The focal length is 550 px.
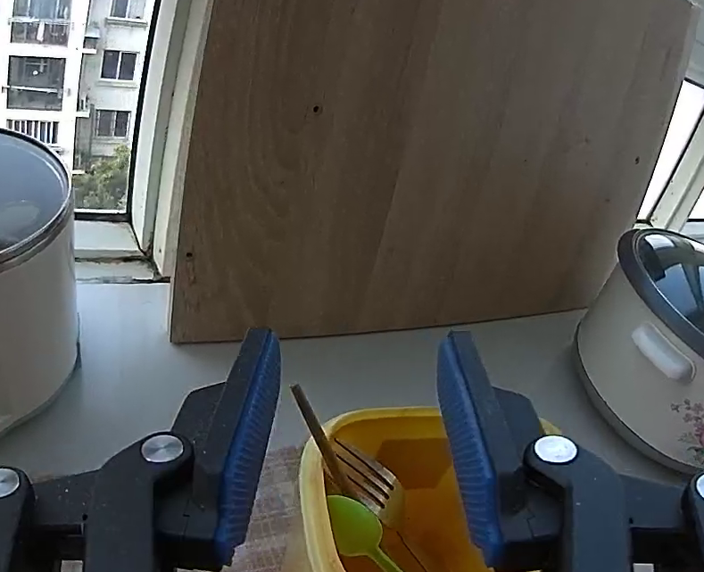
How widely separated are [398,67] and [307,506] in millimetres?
316

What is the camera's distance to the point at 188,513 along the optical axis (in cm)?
7.4

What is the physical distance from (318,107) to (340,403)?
23.7 cm

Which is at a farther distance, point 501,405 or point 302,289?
point 302,289

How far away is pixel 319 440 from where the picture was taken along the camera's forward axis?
22.2cm

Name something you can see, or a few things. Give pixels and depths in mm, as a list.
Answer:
- green plastic spoon (359, 526): 227 mm
- metal fork (368, 477): 252 mm
- wooden chopstick (311, 421): 218 mm
- floral rice cooker (693, 348): 393 mm
- wooden board (426, 143): 440 mm

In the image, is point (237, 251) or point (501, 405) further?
point (237, 251)

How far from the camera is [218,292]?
433 mm

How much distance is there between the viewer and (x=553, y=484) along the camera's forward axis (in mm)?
76

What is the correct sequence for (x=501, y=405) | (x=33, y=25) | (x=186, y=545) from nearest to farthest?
(x=186, y=545)
(x=501, y=405)
(x=33, y=25)

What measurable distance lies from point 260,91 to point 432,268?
9.56 inches

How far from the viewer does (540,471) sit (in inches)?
3.06

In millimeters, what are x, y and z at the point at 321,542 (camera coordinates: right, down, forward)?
(-12, 102, 200)

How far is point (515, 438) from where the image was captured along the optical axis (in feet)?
0.295

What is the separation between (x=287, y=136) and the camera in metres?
0.386

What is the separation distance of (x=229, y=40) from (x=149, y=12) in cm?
12.7

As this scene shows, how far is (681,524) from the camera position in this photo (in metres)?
0.067

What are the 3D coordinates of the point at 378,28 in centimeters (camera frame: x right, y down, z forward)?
(2.0, -18.7, 36.8)
